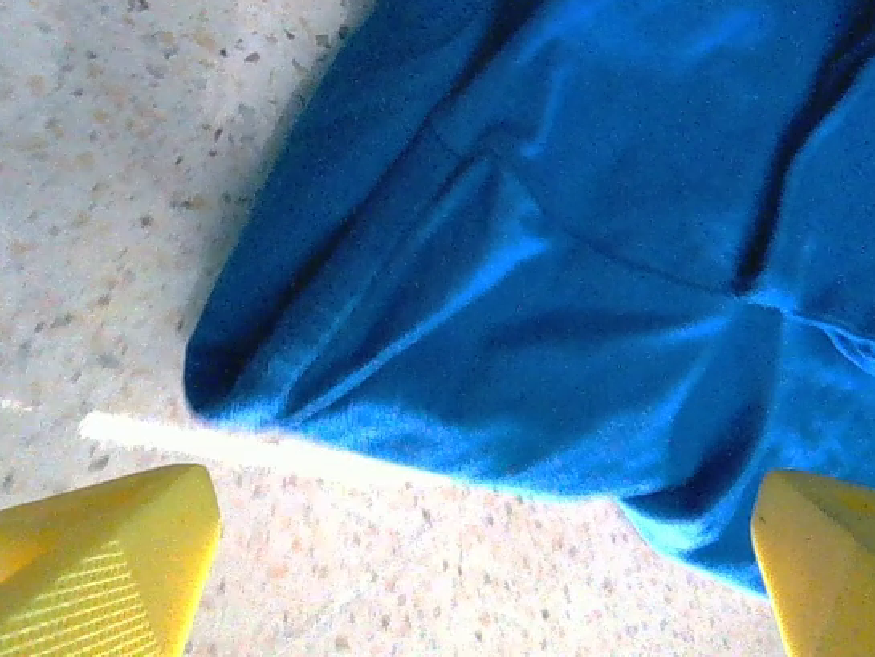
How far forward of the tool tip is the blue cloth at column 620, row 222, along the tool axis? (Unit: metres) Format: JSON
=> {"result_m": 0.082}
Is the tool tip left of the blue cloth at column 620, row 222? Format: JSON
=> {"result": true}
